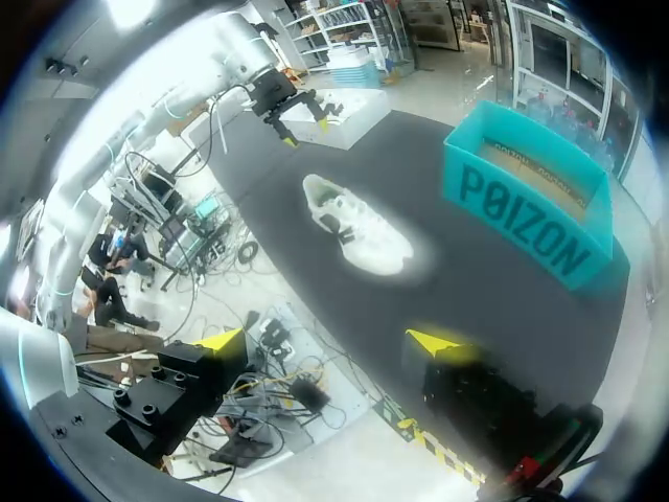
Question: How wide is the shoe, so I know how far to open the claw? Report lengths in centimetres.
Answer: 9.5

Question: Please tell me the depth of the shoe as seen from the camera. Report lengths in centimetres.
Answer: 41.6

